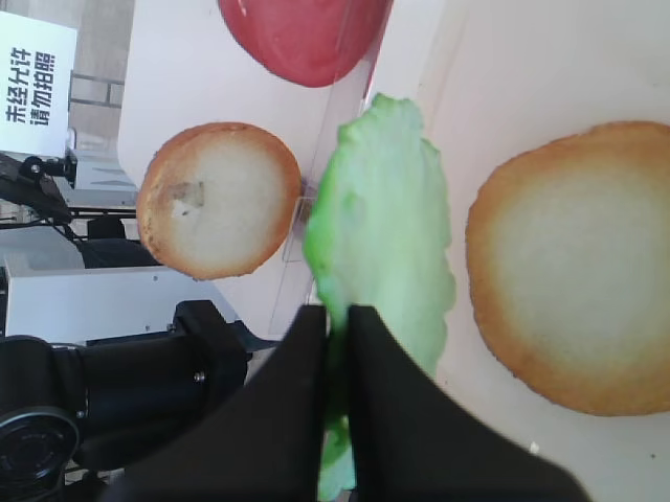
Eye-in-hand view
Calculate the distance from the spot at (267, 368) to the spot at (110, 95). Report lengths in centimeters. Approximately 357.7 centimeters.
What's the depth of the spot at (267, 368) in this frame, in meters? 0.088 meters or so.
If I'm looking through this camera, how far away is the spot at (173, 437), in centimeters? The depth is 42.7 centimeters.
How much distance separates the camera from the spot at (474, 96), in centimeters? Somewhere near 22.1 centimeters.
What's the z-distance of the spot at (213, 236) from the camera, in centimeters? Estimated at 29.4 centimeters.
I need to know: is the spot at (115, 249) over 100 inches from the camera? Nope
